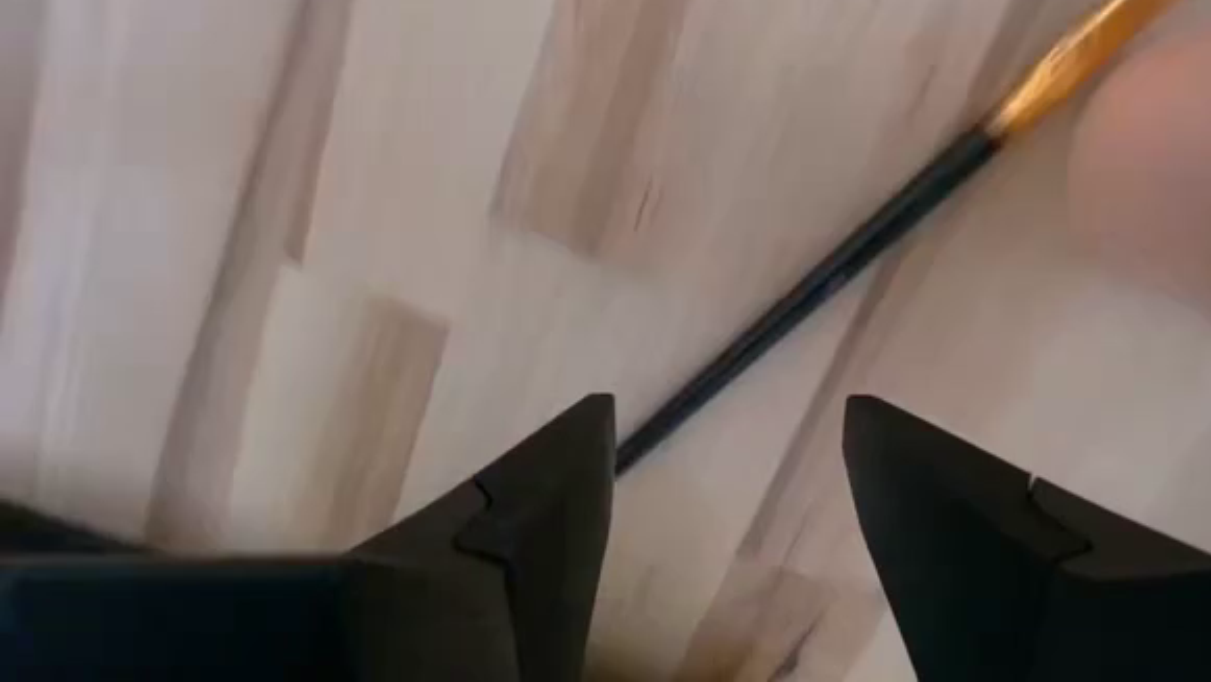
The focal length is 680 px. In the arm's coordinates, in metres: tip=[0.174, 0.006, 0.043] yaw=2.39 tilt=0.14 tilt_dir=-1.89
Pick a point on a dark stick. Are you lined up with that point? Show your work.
Dark stick: pixel (970, 151)
Spot straight below the gripper: (728, 339)
Offset right in the picture: about 0.052 m
Offset up in the picture: about 0.045 m
Picture right, in the arm's axes = (cos(yaw), sin(yaw)) = (cos(2.39), sin(2.39)) = (-0.731, 0.683)
Picture up, in the arm's axes = (-sin(yaw), cos(yaw)) = (-0.683, -0.731)
Move = offset right * picture right + offset up * picture up = 0.052 * (-0.731, 0.683) + 0.045 * (-0.683, -0.731) = (-0.069, 0.003) m
New position = tip + move = (0.174, 0.006) + (-0.069, 0.003) = (0.105, 0.009) m
Length of the move = sqrt((-0.069)^2 + 0.003^2) = 0.069 m
Lined up (within 0.02 m)? 0.069 >= 0.02, so no
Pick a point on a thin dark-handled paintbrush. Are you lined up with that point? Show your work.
Thin dark-handled paintbrush: pixel (1086, 49)
Spot straight below the gripper: (728, 339)
Offset right in the picture: about 0.076 m
Offset up in the picture: about 0.067 m
Picture right, in the arm's axes = (cos(yaw), sin(yaw)) = (cos(2.39), sin(2.39)) = (-0.731, 0.683)
Picture up, in the arm's axes = (-sin(yaw), cos(yaw)) = (-0.683, -0.731)
Move = offset right * picture right + offset up * picture up = 0.076 * (-0.731, 0.683) + 0.067 * (-0.683, -0.731) = (-0.101, 0.003) m
New position = tip + move = (0.174, 0.006) + (-0.101, 0.003) = (0.073, 0.009) m
Length of the move = sqrt((-0.101)^2 + 0.003^2) = 0.101 m
Lined up (within 0.02 m)? 0.101 >= 0.02, so no
